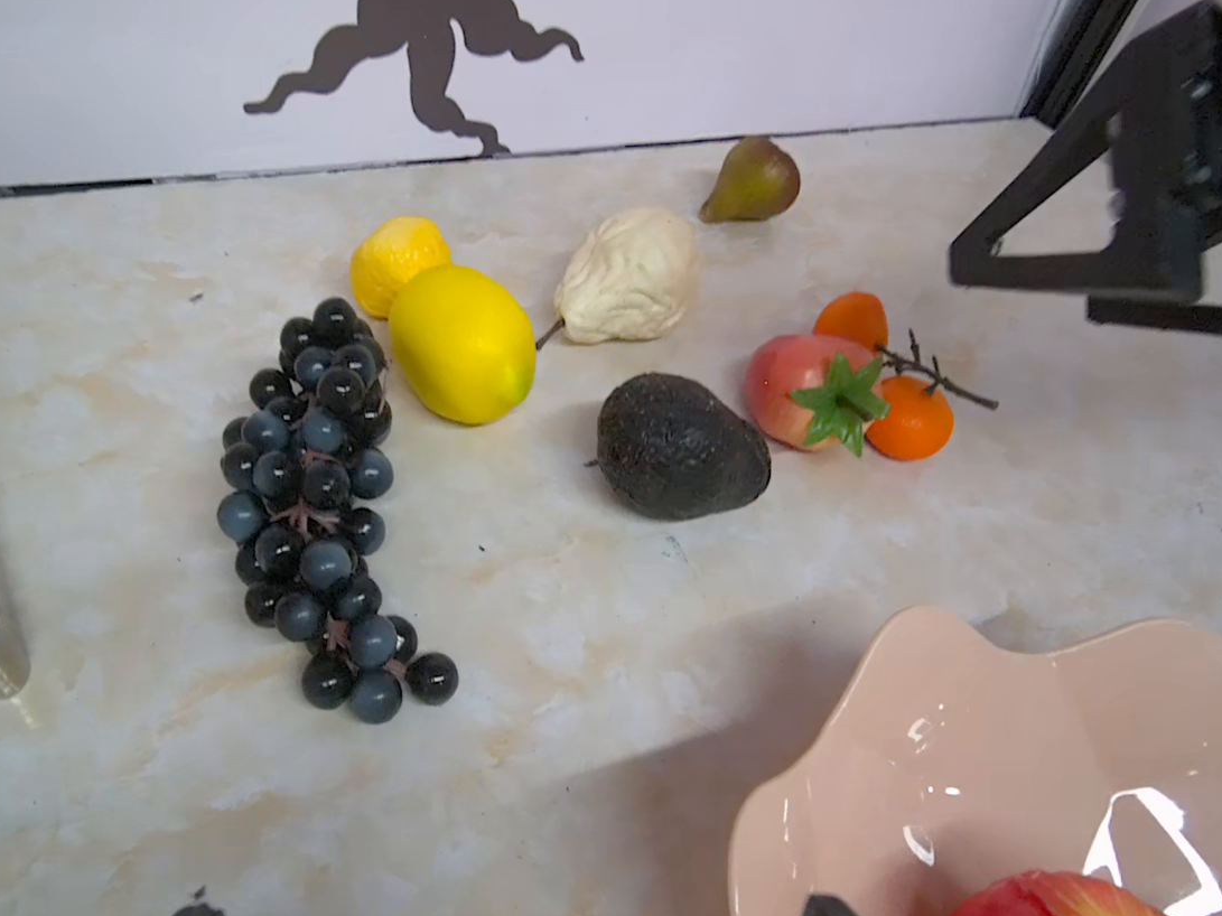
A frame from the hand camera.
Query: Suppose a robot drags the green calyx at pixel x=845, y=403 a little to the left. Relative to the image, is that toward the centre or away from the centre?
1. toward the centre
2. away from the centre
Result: 1
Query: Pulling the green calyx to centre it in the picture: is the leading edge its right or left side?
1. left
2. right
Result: 1
